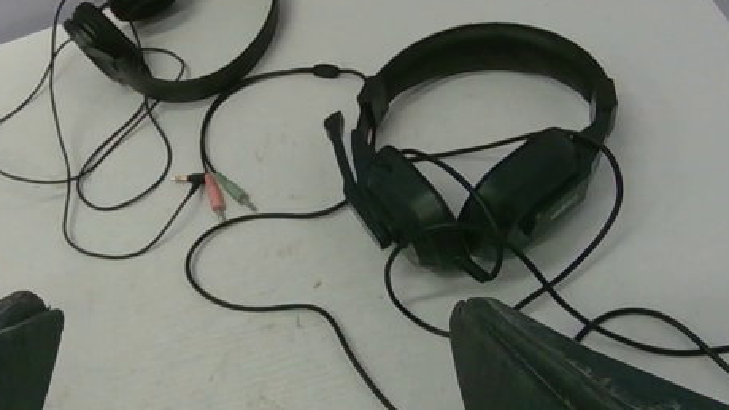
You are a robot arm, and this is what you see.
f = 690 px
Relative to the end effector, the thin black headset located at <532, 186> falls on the right.
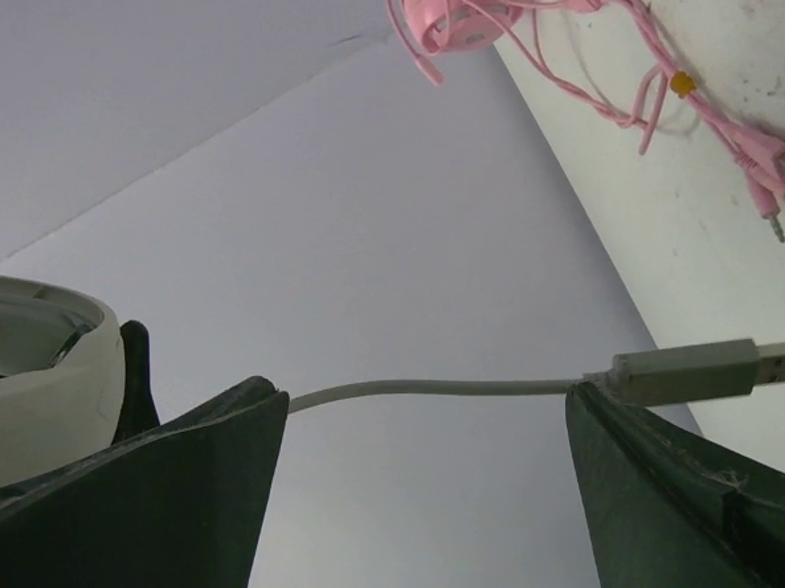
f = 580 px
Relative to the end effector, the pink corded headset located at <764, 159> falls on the right.
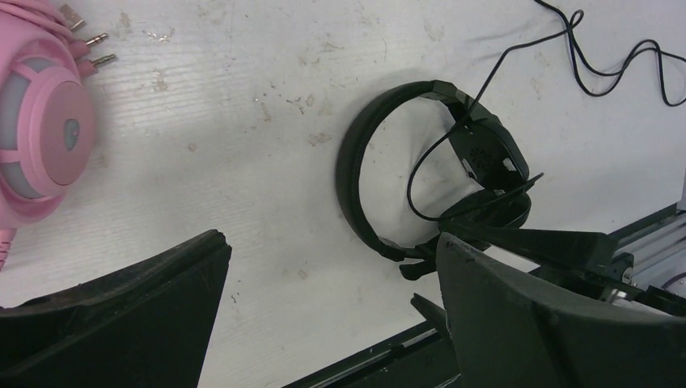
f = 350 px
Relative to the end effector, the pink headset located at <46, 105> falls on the left.
